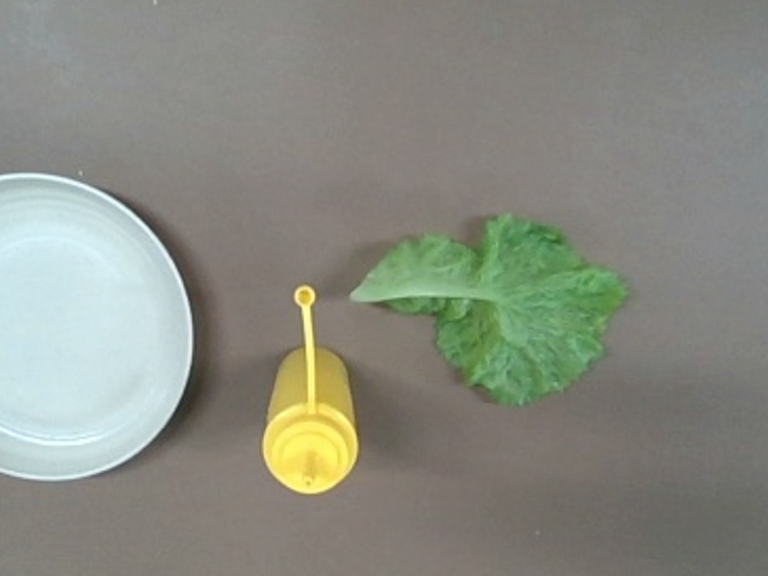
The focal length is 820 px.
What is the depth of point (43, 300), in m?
0.532
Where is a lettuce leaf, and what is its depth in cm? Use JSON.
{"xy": [520, 306], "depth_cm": 51.6}
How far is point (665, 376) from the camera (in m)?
0.544
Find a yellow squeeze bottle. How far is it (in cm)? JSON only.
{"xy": [313, 429], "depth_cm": 39.9}
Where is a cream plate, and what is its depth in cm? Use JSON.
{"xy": [36, 306], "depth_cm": 53.3}
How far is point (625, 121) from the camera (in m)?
0.510
